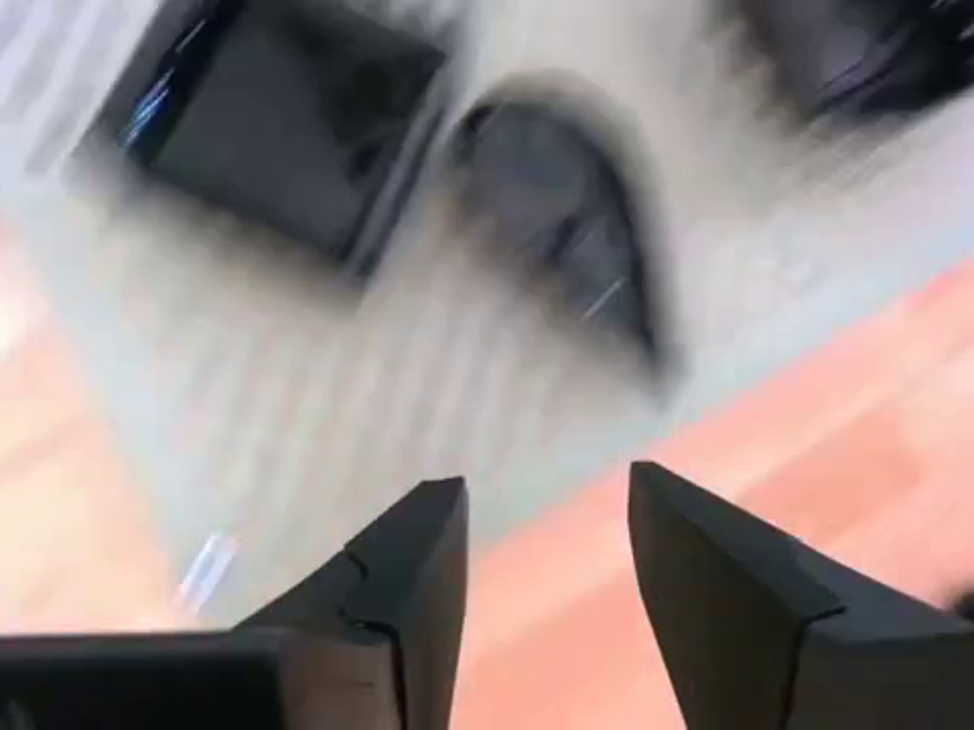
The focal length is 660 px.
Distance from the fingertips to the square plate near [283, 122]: 10.1 centimetres.
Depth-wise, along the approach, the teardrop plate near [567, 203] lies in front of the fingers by 9.5 centimetres.
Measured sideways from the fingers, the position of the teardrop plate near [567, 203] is 1.4 centimetres to the right.
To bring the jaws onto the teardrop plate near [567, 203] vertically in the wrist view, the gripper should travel 3.7 centimetres up.
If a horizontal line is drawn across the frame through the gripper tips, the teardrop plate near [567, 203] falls above it.
